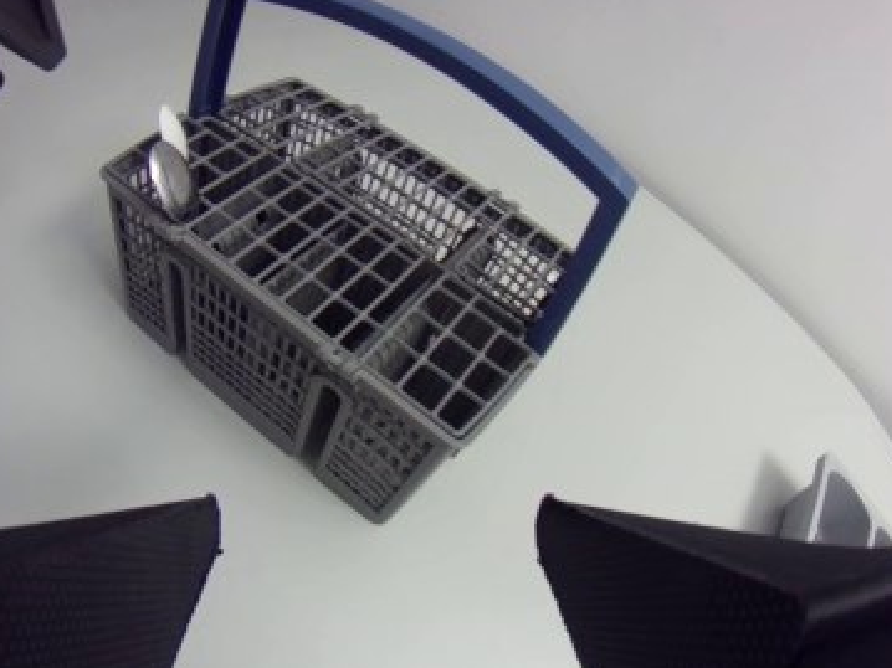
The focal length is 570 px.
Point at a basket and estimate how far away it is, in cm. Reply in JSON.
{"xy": [349, 294], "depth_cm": 24.4}
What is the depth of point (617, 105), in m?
0.581
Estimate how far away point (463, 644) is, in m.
0.281
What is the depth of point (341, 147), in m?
0.297
